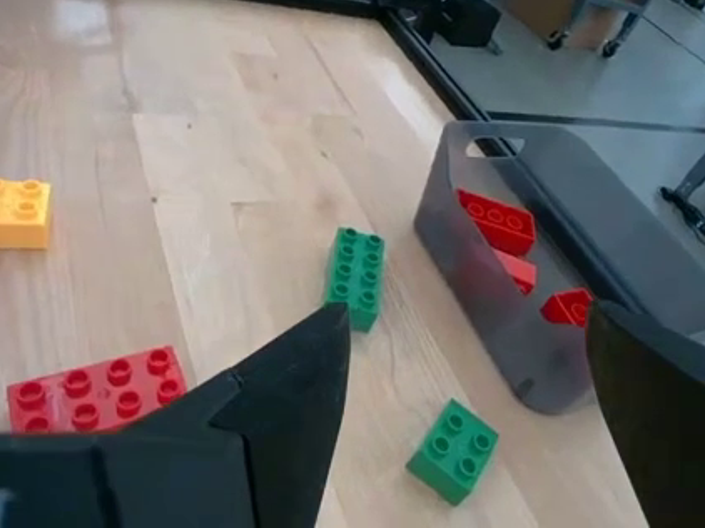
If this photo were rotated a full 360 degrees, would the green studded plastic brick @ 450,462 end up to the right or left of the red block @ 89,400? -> right
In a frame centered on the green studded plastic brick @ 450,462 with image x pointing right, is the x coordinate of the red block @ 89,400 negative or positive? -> negative
